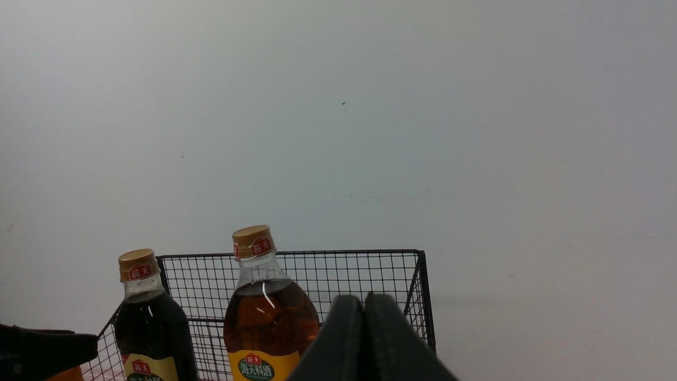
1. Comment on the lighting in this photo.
The lighting is dim and fairly even, with the foreground objects looking dark against the pale wall.
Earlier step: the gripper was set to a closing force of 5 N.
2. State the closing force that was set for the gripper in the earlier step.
5 N
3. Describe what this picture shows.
Two capped bottles of dark and amber liquid with yellow labels stand in a black wire basket against a plain pale wall, with dark gripper parts at the bottom and left edges.
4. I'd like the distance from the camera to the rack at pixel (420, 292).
60.7 cm
